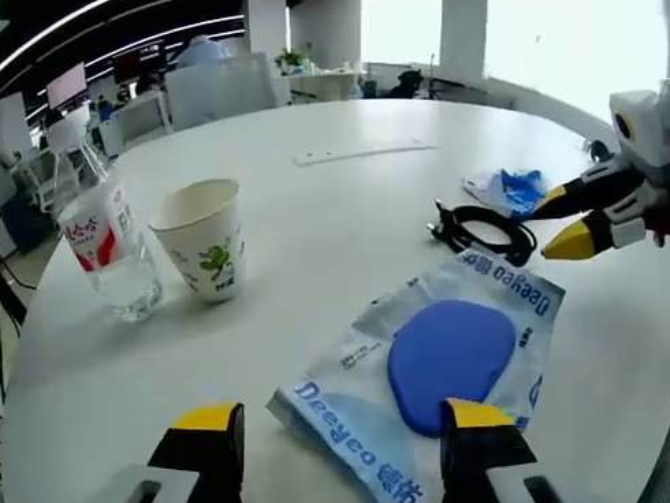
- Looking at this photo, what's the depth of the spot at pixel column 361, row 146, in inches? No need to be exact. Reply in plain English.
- The z-distance from the camera to the spot at pixel column 361, row 146 is 20 inches.
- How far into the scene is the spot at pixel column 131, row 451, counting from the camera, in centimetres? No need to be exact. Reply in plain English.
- From where the picture was taken, the spot at pixel column 131, row 451 is about 12 centimetres away.
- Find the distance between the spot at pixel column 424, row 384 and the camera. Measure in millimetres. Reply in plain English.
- Looking through the camera, the spot at pixel column 424, row 384 is about 153 millimetres away.
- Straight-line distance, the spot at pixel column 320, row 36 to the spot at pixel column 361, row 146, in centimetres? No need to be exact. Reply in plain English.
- The real-world distance between the spot at pixel column 320, row 36 and the spot at pixel column 361, row 146 is approximately 554 centimetres.
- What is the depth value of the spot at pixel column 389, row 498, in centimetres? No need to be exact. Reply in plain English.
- The depth of the spot at pixel column 389, row 498 is 10 centimetres.
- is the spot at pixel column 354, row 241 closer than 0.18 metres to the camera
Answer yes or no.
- No
